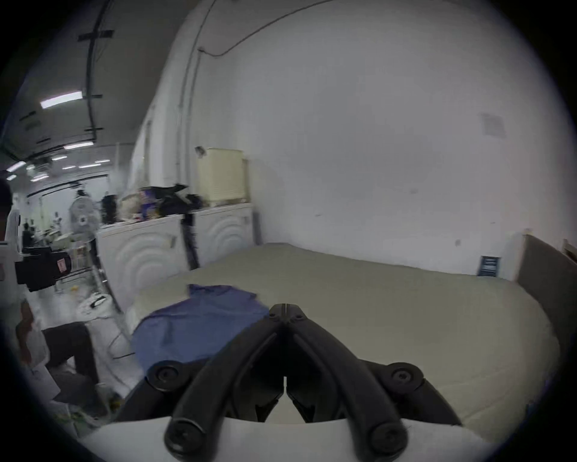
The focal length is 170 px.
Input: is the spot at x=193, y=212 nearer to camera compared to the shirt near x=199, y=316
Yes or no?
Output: no
